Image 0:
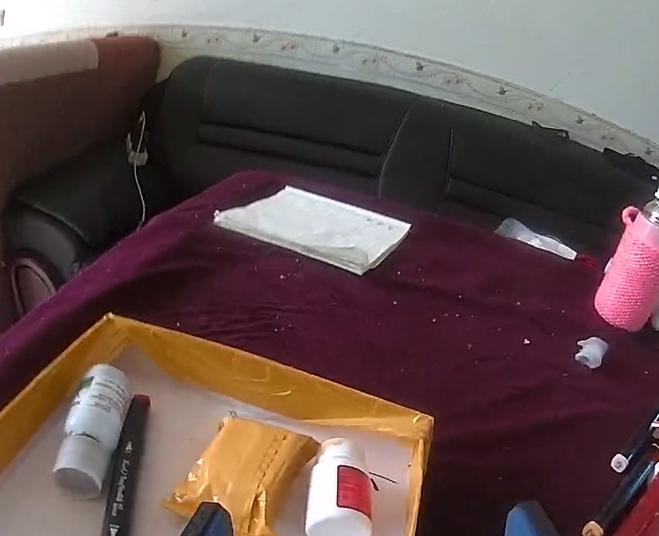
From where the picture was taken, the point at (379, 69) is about 157.6 centimetres away.
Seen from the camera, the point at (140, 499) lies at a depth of 22.0 centimetres.
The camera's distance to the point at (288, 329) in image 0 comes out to 39.4 centimetres.
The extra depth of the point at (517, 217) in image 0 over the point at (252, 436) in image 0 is 116.0 centimetres.
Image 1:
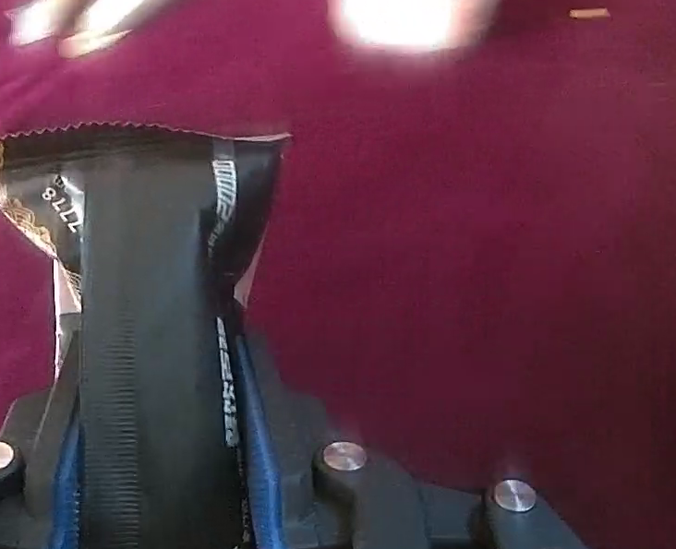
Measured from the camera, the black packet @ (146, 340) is 9.2 centimetres away.
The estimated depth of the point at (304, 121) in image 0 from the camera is 146.6 centimetres.
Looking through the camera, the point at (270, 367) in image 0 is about 28.4 centimetres away.
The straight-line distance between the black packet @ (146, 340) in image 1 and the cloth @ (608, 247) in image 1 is 11.6 centimetres.
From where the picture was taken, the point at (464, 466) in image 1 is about 12.9 centimetres away.
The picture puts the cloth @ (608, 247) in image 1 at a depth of 13.9 centimetres.
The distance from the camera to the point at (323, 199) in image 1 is 17.8 centimetres.
